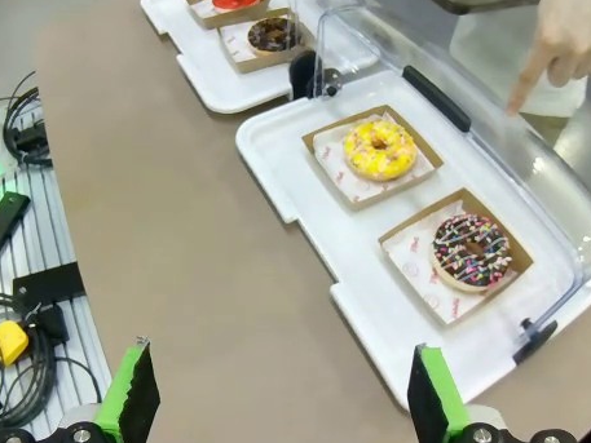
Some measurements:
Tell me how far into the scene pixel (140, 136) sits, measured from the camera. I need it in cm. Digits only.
67.0

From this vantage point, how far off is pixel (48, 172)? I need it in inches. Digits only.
32.7

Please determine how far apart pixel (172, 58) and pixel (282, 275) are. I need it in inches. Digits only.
18.6

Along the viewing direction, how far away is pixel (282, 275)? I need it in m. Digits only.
0.535

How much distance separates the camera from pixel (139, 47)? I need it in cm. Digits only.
80.3

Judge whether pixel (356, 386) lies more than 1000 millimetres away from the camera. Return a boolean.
false

